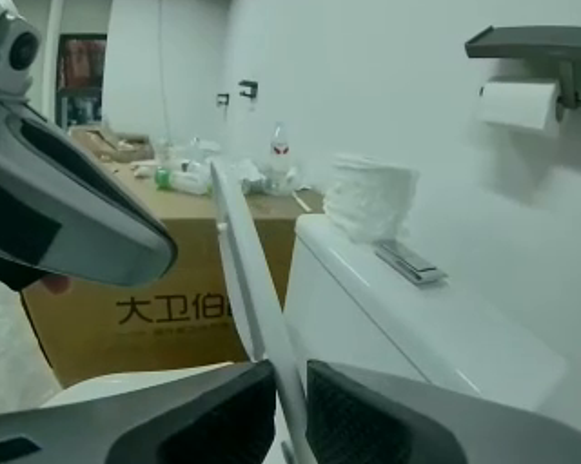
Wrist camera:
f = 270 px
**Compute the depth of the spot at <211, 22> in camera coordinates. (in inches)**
Approx. 116.2 inches.

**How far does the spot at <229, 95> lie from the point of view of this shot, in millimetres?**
Approx. 2555 millimetres.

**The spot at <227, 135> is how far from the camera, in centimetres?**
Approx. 253.6 centimetres.

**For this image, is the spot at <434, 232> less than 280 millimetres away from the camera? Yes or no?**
No.

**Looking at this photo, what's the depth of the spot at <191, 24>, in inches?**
Approx. 114.2 inches.

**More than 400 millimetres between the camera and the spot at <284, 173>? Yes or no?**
Yes.

